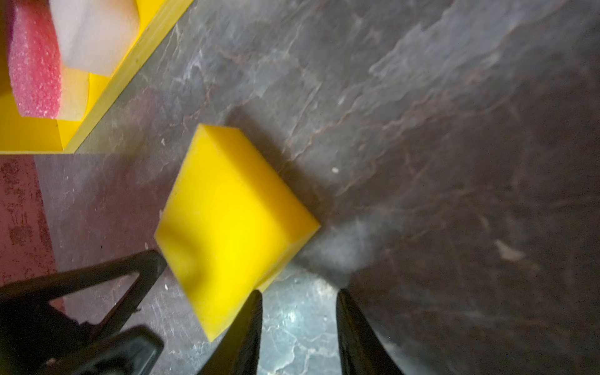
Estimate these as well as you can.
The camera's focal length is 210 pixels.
the surface at (522,241) distance from lens ... 6.4cm
the surface at (294,12) distance from lens ... 9.7cm
the surface at (543,236) distance from lens ... 6.2cm
